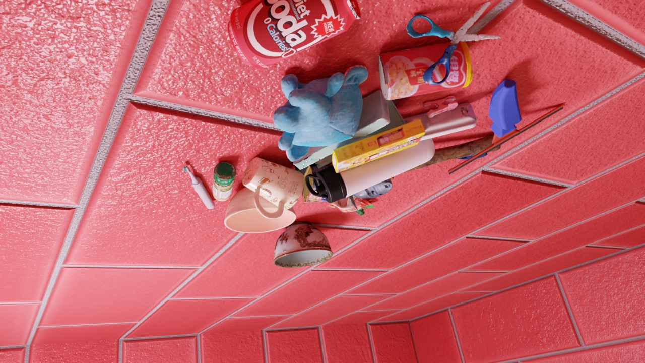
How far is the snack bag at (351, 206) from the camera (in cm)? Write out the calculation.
Opposite edges: (329, 203), (373, 206)
Real span ≈ 11.1 cm
Span in pixels = √((373 − 329)² + (206 − 203)²) = 44 px
Focal length ≈ 460 px
Distance = focal length × real span / span in pixels = 460 × 11.1 / 44 = 116.0 cm
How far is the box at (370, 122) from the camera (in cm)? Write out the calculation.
Opposite edges: (293, 163), (400, 115)
Real span ≈ 20.2 cm
Span in pixels = √((400 − 293)² + (163 − 115)²) = 117 px
Distance = focal length × real span / span in pixels = 460 × 20.2 / 117 = 79.4 cm
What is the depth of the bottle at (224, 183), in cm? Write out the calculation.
Opposite edges: (225, 161), (222, 201)
Real span ≈ 7.9 cm
Span in pixels = √((225 − 222)² + (201 − 161)²) = 40 px
Distance = focal length × real span / span in pixels = 460 × 7.9 / 40 = 90.8 cm
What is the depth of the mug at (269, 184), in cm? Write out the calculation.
Opposite edges: (242, 177), (299, 197)
Real span ≈ 11.5 cm
Span in pixels = √((299 − 242)² + (197 − 177)²) = 60 px
Distance = focal length × real span / span in pixels = 460 × 11.5 / 60 = 88.2 cm
